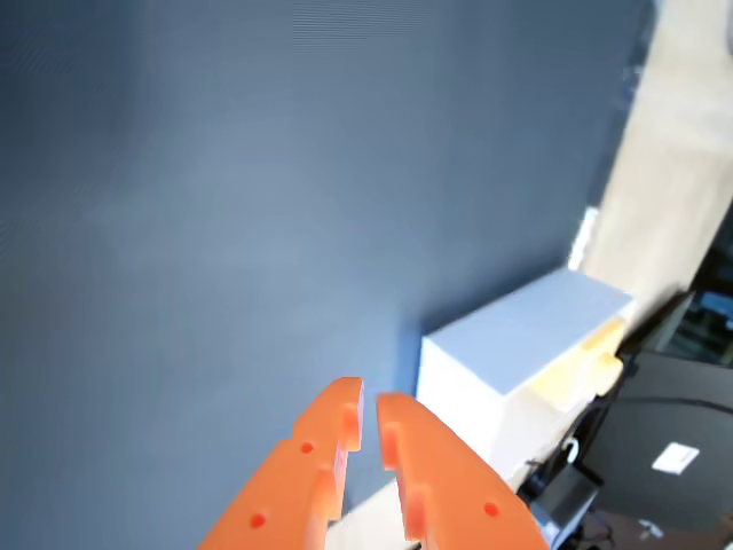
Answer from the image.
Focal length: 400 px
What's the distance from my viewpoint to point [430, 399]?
11.9 inches
